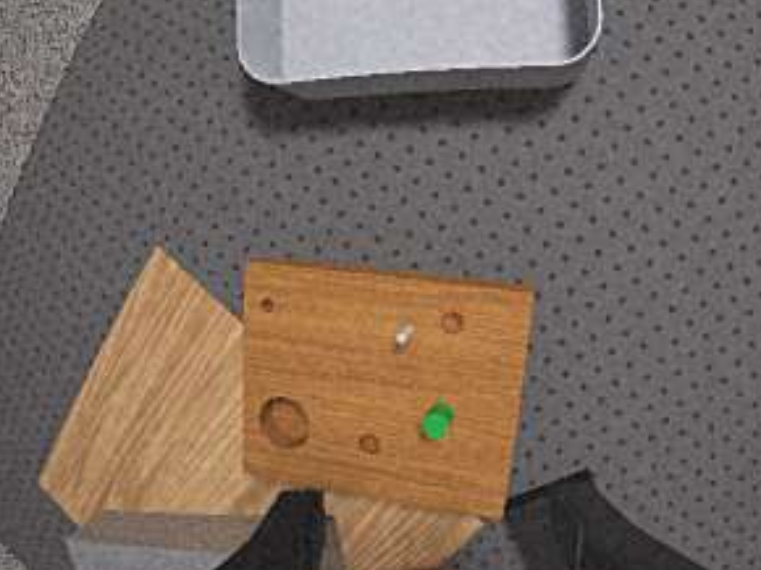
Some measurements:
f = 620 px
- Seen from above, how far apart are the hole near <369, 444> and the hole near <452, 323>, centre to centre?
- 9 centimetres
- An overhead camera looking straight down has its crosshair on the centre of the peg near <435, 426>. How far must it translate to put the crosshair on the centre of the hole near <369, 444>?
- 5 centimetres
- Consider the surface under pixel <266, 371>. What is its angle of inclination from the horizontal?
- 0°
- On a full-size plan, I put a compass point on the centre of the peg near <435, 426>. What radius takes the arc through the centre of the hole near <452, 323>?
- 5 centimetres
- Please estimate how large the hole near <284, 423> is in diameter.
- 3 centimetres
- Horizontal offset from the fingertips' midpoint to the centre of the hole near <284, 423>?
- 14 centimetres
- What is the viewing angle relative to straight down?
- 17°
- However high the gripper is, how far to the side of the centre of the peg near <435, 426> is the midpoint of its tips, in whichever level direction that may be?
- 6 centimetres
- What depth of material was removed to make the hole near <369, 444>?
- 1 centimetre
